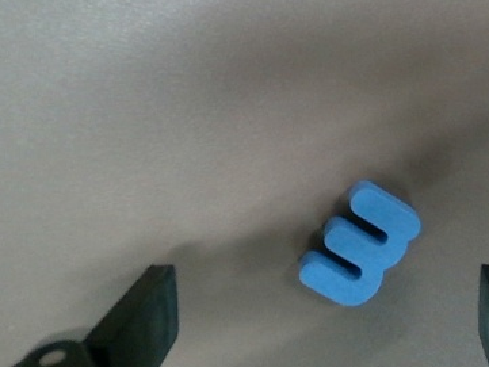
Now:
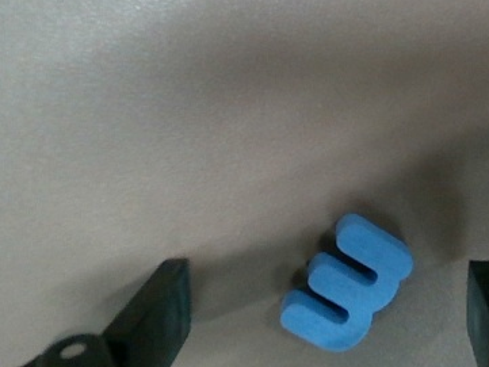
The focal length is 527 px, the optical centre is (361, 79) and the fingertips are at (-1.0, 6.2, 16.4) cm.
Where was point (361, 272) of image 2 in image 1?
[372, 234]
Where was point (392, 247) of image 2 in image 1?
[401, 210]
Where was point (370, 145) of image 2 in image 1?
[380, 122]
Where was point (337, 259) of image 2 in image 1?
[351, 221]
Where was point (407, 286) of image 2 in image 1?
[414, 247]
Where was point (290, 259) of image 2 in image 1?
[307, 222]
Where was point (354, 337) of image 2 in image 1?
[366, 293]
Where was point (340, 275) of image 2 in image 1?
[354, 236]
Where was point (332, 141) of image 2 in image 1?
[345, 115]
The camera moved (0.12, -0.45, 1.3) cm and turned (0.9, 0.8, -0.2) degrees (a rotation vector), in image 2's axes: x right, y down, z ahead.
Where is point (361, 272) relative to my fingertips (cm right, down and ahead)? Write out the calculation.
Same point in image 1: (372, 234)
Lens distortion: small
Corrected for the turn = (372, 234) rotated by (-0.9, -0.8, 0.2) degrees = (364, 243)
Parallax in y = 243 - 272 = -29 px
Pixels from centre = 243 - 79 = 164 px
Depth = (focal length * move down - pixels from centre * move ahead) / parallax = (527 * (-0.45) - 164 * 1.3) / (-29) = (-237.15 - 213.2) / (-29) = -450.35 / (-29) = 15.5 cm
Right of the camera = (x - centre x) * depth / focal length = (361 - 361) * 15.5 / 527 = 0.0 cm
Down from the camera = (y - centre y) * depth / focal length = (272 - 79) * 15.5 / 527 = 5.7 cm
Offset = (right, down, depth) - fingertips = (0.0, 5.7, 15.5) - (-1.0, 6.2, 16.4) = (1.0, -0.5, -0.9) cm
If I closed now, would that point be between the fingertips? yes
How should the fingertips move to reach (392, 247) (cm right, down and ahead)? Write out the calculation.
Same point in image 1: (401, 210)
Lens distortion: small
Corrected for the turn = (401, 210) rotated by (-0.9, -0.8, 0.2) degrees = (393, 219)
Parallax in y = 219 - 247 = -28 px
Pixels from centre = 219 - 79 = 140 px
Depth = (focal length * move down - pixels from centre * move ahead) / parallax = (527 * (-0.45) - 140 * 1.3) / (-28) = (-237.15 - 182) / (-28) = -419.15 / (-28) = 15.0 cm
Right of the camera = (x - centre x) * depth / focal length = (392 - 361) * 15.0 / 527 = 0.9 cm
Down from the camera = (y - centre y) * depth / focal length = (247 - 79) * 15.0 / 527 = 4.8 cm
Offset = (right, down, depth) - fingertips = (0.9, 4.8, 15.0) - (-1.0, 6.2, 16.4) = (1.9, -1.4, -1.4) cm
If I closed now, would that point be between the fingertips? maybe
